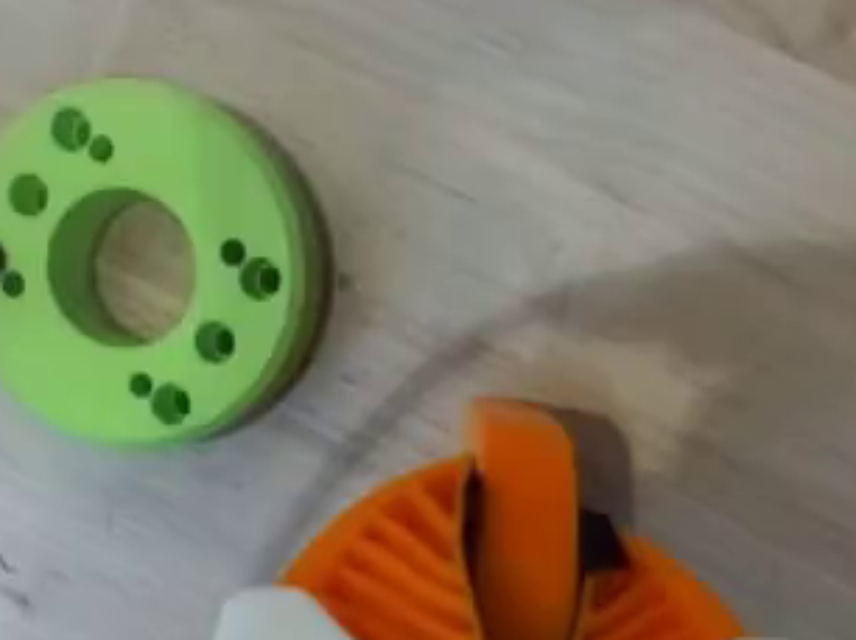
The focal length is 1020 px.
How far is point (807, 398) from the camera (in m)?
0.247
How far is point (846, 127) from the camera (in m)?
0.237
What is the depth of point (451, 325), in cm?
25.5
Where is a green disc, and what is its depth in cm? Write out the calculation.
Pixel: (118, 143)
Edges: (142, 82), (142, 442)
Size in pixels = 442 - 82 = 360 px
Real size ≈ 8.4 cm
Distance = focal length × real size / size in pixels = 1020 × 8.4 / 360 = 23.8 cm
